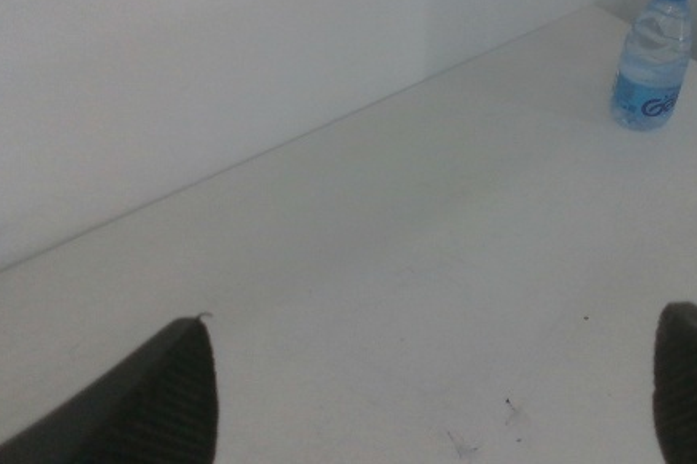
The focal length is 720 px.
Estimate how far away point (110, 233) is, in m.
0.669
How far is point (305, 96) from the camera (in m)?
0.734
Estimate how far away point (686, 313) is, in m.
0.111
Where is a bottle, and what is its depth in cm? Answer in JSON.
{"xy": [657, 42], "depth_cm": 68.3}
